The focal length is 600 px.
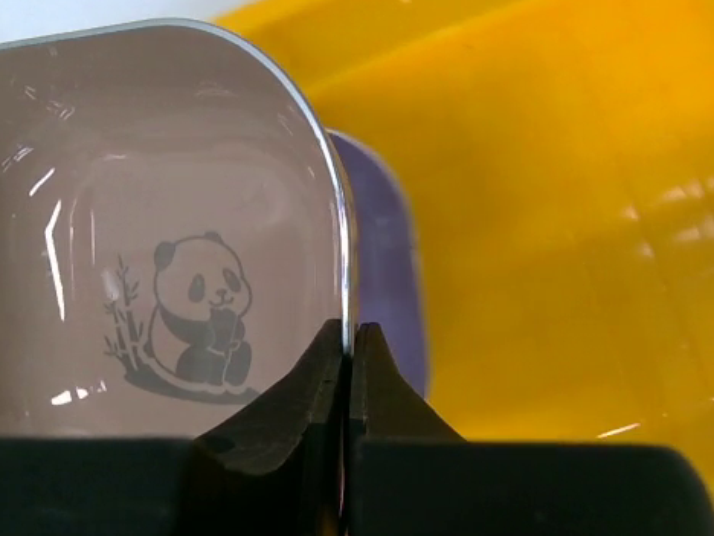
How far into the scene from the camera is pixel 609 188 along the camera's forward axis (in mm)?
245

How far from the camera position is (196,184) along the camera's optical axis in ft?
0.592

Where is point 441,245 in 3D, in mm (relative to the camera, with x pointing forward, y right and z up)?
(258, 37, 10)

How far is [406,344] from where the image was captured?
0.719 ft

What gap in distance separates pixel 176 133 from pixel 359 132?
105mm

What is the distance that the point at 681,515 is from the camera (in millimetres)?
31

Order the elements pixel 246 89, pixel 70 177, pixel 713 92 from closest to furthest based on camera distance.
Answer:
1. pixel 246 89
2. pixel 70 177
3. pixel 713 92

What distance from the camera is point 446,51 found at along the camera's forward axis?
26.0 centimetres

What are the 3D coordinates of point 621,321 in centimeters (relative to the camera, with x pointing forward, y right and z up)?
(24.2, 10.9, -2.2)

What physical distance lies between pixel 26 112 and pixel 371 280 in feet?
0.401

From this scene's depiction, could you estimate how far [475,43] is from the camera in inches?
10.15

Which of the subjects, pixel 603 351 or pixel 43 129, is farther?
pixel 603 351

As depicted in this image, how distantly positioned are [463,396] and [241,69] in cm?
16.2

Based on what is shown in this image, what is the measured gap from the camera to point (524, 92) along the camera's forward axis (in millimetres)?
253

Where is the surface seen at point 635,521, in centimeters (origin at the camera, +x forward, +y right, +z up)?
(3.0, 1.4, -1.3)

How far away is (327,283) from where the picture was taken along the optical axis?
0.173m

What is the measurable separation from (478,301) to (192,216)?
128 millimetres

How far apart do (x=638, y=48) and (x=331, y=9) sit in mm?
130

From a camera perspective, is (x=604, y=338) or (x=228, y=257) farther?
(x=604, y=338)

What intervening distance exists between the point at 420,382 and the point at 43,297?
0.130 meters

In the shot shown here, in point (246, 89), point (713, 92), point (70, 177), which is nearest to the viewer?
point (246, 89)

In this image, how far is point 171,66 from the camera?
0.163 meters

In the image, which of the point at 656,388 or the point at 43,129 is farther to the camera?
the point at 656,388
